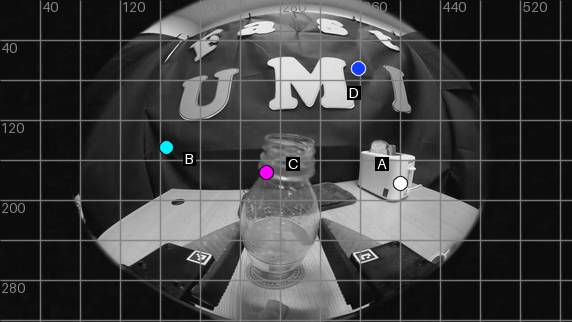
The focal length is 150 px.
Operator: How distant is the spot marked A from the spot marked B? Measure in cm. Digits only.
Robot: 90.6
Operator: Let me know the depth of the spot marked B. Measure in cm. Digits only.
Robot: 48.4
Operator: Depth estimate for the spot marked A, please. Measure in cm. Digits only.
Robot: 31.2
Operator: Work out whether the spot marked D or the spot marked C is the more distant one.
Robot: spot marked D
